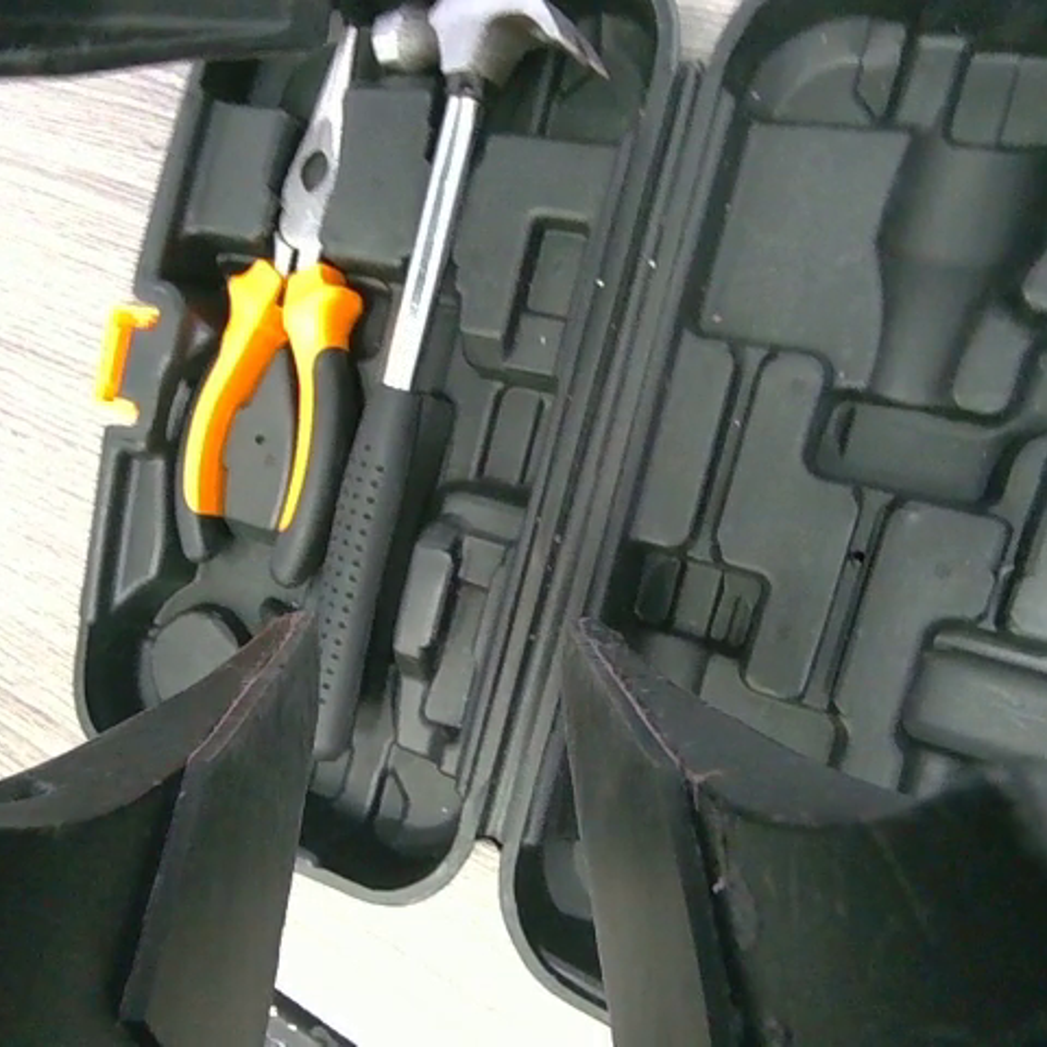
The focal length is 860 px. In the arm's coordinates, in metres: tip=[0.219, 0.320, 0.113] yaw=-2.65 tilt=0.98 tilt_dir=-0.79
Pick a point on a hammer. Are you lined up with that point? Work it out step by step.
Hammer: pixel (478, 42)
Going straight down, the gripper lands at: (552, 615)
Error right in the picture ≈ -0.015 m
Error up in the picture ≈ 0.146 m
Picture right, in the arm's axes = (cos(yaw), sin(yaw)) = (cos(-2.65), sin(-2.65)) = (-0.882, -0.472)
Picture up, in the arm's axes = (-sin(yaw), cos(yaw)) = (0.472, -0.882)
Move = error right * picture right + error up * picture up = -0.015 * (-0.882, -0.472) + 0.146 * (0.472, -0.882) = (0.082, -0.122) m
Target = tip + move = (0.219, 0.320) + (0.082, -0.122) = (0.301, 0.198) m
Length of the move = sqrt(0.082^2 + (-0.122)^2) = 0.147 m
Lined up (within 0.02 m)? 0.147 >= 0.02, so no
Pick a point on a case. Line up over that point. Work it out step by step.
Case: pixel (795, 358)
Going straight down, the gripper lands at: (552, 615)
Error right in the picture ≈ 0.057 m
Error up in the picture ≈ 0.060 m
Picture right, in the arm's axes = (cos(yaw), sin(yaw)) = (cos(-2.65), sin(-2.65)) = (-0.882, -0.472)
Picture up, in the arm's axes = (-sin(yaw), cos(yaw)) = (0.472, -0.882)
Move = error right * picture right + error up * picture up = 0.057 * (-0.882, -0.472) + 0.060 * (0.472, -0.882) = (-0.022, -0.080) m
Target = tip + move = (0.219, 0.320) + (-0.022, -0.080) = (0.197, 0.240) m
Length of the move = sqrt((-0.022)^2 + (-0.080)^2) = 0.083 m
Lined up to begin with (within 0.02 m)? 0.083 >= 0.02, so no
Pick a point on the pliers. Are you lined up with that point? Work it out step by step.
Pliers: pixel (295, 304)
Going straight down, the gripper lands at: (552, 615)
Error right in the picture ≈ -0.075 m
Error up in the picture ≈ 0.088 m
Picture right, in the arm's axes = (cos(yaw), sin(yaw)) = (cos(-2.65), sin(-2.65)) = (-0.882, -0.472)
Picture up, in the arm's axes = (-sin(yaw), cos(yaw)) = (0.472, -0.882)
Move = error right * picture right + error up * picture up = -0.075 * (-0.882, -0.472) + 0.088 * (0.472, -0.882) = (0.108, -0.042) m
Target = tip + move = (0.219, 0.320) + (0.108, -0.042) = (0.327, 0.278) m
Length of the move = sqrt(0.108^2 + (-0.042)^2) = 0.116 m
Lined up (within 0.02 m)? 0.116 >= 0.02, so no
